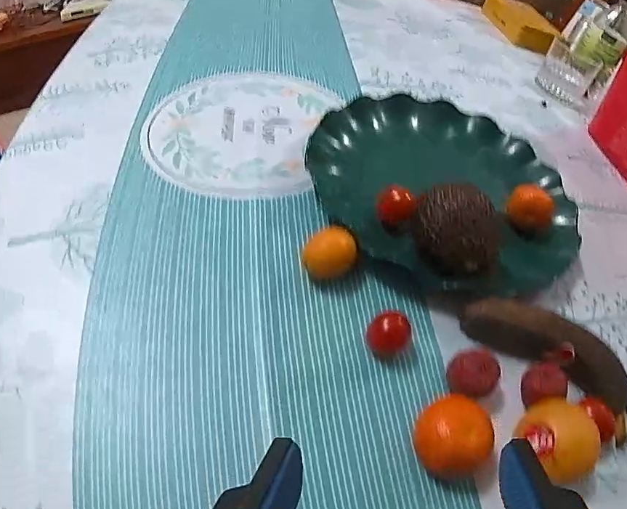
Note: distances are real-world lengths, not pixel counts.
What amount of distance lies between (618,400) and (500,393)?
91 millimetres

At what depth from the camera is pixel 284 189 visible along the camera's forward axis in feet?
1.159

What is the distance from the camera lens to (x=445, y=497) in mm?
214

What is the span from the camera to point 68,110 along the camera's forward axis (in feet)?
1.327

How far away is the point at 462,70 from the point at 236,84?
309 mm

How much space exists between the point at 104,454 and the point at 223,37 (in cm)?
50.0

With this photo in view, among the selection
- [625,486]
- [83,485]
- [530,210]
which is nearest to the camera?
[83,485]

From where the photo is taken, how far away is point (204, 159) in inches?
14.46

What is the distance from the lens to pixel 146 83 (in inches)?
17.38

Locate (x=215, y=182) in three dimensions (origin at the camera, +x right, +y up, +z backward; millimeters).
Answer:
(-79, 59, -350)

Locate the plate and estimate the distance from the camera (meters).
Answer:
[396,206], 0.322 meters

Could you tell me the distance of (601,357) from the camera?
0.826 ft

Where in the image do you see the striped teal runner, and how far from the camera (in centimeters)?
(195,295), 28.2 centimeters

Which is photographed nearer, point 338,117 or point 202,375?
point 202,375

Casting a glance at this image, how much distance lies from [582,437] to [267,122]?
1.190 feet

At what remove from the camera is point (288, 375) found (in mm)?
254

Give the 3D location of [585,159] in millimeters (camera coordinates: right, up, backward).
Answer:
(327, 133, -476)

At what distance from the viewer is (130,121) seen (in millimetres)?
395

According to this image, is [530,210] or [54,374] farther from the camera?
[530,210]
